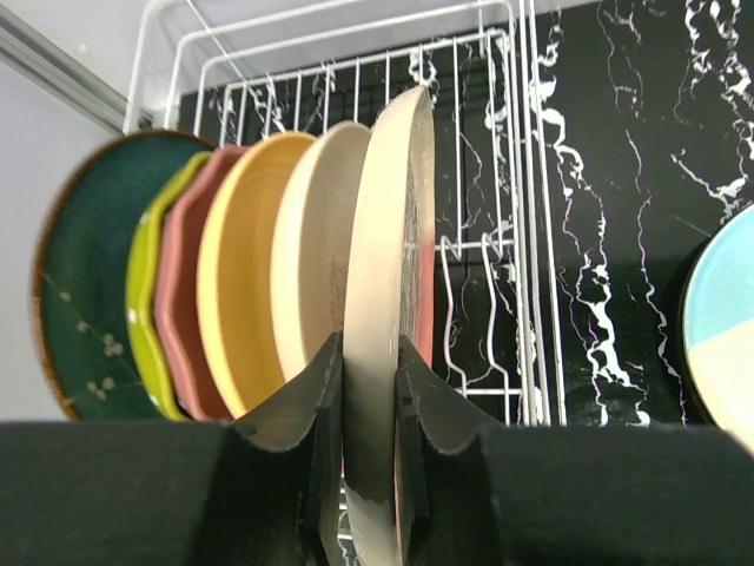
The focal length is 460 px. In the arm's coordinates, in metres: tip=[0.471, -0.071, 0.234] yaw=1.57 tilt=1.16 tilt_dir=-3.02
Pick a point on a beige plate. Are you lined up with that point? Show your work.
Beige plate: at (389, 235)
Where the gripper would land if lowered vertically: (451, 389)
Offset right in the image ≈ 0.015 m, ignoring height (the point only appears left of the landing spot because of the viewpoint)
Offset up in the image ≈ 0.022 m
Image right, in the arm's axes = (cos(yaw), sin(yaw)) = (cos(1.57), sin(1.57)) = (0.001, 1.000)
Image up, in the arm's axes = (-sin(yaw), cos(yaw)) = (-1.000, 0.001)
Move = offset right * image right + offset up * image up = 0.015 * (0.001, 1.000) + 0.022 * (-1.000, 0.001) = (-0.022, 0.015) m
New position = tip + move = (0.471, -0.071) + (-0.022, 0.015) = (0.449, -0.056) m
Distance to move = sqrt((-0.022)^2 + 0.015^2) = 0.027 m
Lined up (within 0.02 m)? 0.027 >= 0.02, so no
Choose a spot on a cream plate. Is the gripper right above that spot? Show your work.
Cream plate: at (383, 212)
Where the gripper would land if lowered vertically: (451, 389)
Offset right in the image ≈ 0.013 m, ignoring height (the point only appears left of the landing spot because of the viewpoint)
Offset up in the image ≈ 0.029 m
Image right, in the arm's axes = (cos(yaw), sin(yaw)) = (cos(1.57), sin(1.57)) = (0.001, 1.000)
Image up, in the arm's axes = (-sin(yaw), cos(yaw)) = (-1.000, 0.001)
Move = offset right * image right + offset up * image up = 0.013 * (0.001, 1.000) + 0.029 * (-1.000, 0.001) = (-0.029, 0.013) m
New position = tip + move = (0.471, -0.071) + (-0.029, 0.013) = (0.442, -0.058) m
Distance to move = sqrt((-0.029)^2 + 0.013^2) = 0.032 m
Lined up (within 0.02 m)? 0.032 >= 0.02, so no
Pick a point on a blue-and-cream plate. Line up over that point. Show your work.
Blue-and-cream plate: at (721, 318)
Where the gripper would land if lowered vertically: (451, 389)
Offset right in the image ≈ 0.174 m
Offset up in the image ≈ 0.039 m
Image right, in the arm's axes = (cos(yaw), sin(yaw)) = (cos(1.57), sin(1.57)) = (0.001, 1.000)
Image up, in the arm's axes = (-sin(yaw), cos(yaw)) = (-1.000, 0.001)
Move = offset right * image right + offset up * image up = 0.174 * (0.001, 1.000) + 0.039 * (-1.000, 0.001) = (-0.039, 0.174) m
New position = tip + move = (0.471, -0.071) + (-0.039, 0.174) = (0.432, 0.103) m
Distance to move = sqrt((-0.039)^2 + 0.174^2) = 0.178 m
Lined up already (within 0.02 m)? 0.178 >= 0.02, so no
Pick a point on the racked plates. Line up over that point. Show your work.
Racked plates: at (242, 271)
Where the gripper would land if lowered vertically: (451, 389)
Offset right in the image ≈ -0.073 m
Offset up in the image ≈ 0.042 m
Image right, in the arm's axes = (cos(yaw), sin(yaw)) = (cos(1.57), sin(1.57)) = (0.001, 1.000)
Image up, in the arm's axes = (-sin(yaw), cos(yaw)) = (-1.000, 0.001)
Move = offset right * image right + offset up * image up = -0.073 * (0.001, 1.000) + 0.042 * (-1.000, 0.001) = (-0.042, -0.073) m
New position = tip + move = (0.471, -0.071) + (-0.042, -0.073) = (0.429, -0.144) m
Distance to move = sqrt((-0.042)^2 + (-0.073)^2) = 0.084 m
Lined up already (within 0.02 m)? 0.084 >= 0.02, so no
